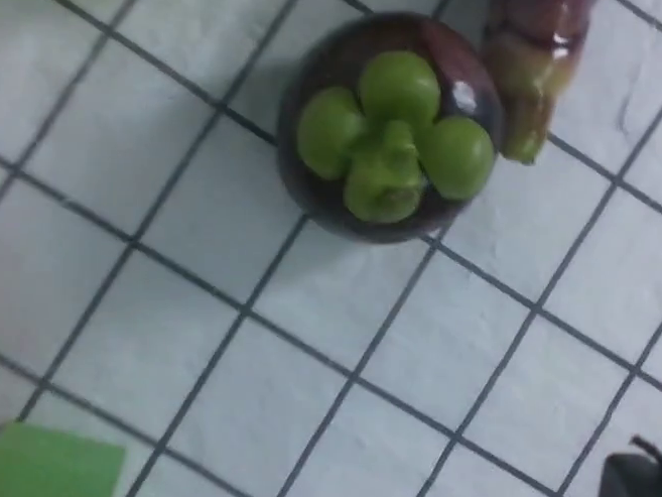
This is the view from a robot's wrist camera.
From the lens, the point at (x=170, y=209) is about 0.29 m away.
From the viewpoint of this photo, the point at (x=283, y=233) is 0.29 m away.
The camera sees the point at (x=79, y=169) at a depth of 0.29 m.
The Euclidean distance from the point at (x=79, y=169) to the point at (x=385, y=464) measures 0.14 m.
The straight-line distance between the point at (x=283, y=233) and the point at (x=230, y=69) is 0.05 m.
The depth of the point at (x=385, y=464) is 0.29 m.
